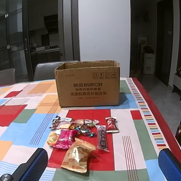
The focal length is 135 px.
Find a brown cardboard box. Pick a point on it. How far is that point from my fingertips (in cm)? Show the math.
Where the fingertips would meet: pixel (104, 145), depth ~ 12.9 cm
Brown cardboard box: pixel (87, 84), depth ~ 46.9 cm
Ahead = object depth - fingertip depth = 46.9 - 12.9 = 34.0 cm
Right of the fingertips ~ -5.5 cm
Down from the fingertips ~ -12.2 cm
Distance = sqrt(ahead**2 + right**2 + down**2) = sqrt(34.0**2 + (-5.5)**2 + (-12.2)**2) = 36.5 cm
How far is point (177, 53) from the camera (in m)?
2.134
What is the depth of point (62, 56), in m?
1.725
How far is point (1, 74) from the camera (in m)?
0.882
